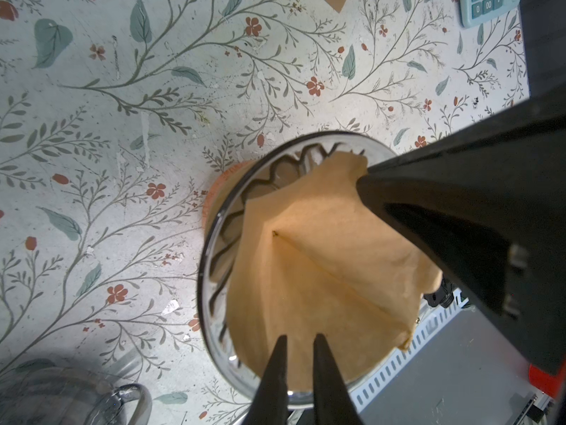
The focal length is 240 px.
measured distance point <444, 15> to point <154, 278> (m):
0.439
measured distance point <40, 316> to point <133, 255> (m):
0.074
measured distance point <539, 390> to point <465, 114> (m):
0.637
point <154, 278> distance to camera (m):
0.222
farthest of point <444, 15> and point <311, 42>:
point <444, 15>
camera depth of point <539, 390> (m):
0.503
